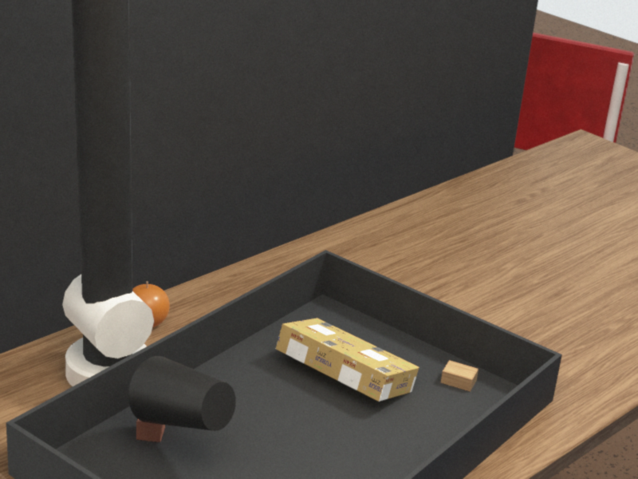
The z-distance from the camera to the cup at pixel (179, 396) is 5 ft.
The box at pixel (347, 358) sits 5 ft from the camera.
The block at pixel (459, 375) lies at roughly 6 ft from the camera.
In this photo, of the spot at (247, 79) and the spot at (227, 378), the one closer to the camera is the spot at (227, 378).
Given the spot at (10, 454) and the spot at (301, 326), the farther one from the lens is the spot at (301, 326).
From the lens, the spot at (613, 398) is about 6 ft away.
